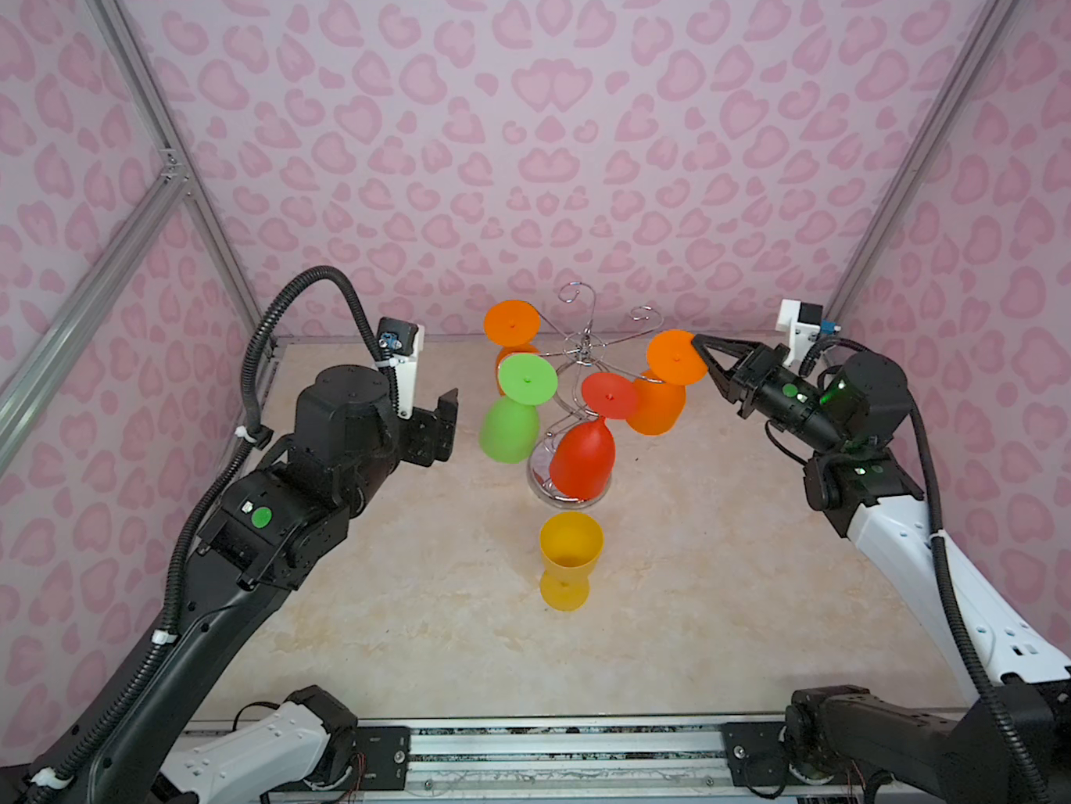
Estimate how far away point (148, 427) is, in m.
0.900
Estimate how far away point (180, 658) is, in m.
0.394
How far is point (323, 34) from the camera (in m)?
0.830
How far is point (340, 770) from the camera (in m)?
0.676
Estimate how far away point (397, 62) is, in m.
0.857
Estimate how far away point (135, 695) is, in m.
0.384
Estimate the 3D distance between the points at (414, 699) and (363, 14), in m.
0.948
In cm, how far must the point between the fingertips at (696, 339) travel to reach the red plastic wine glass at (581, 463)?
21.6
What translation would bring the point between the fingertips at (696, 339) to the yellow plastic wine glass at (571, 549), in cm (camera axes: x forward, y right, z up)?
13.2, -14.1, -29.5
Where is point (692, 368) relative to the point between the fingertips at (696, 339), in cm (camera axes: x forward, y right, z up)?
-1.5, -0.9, -3.7
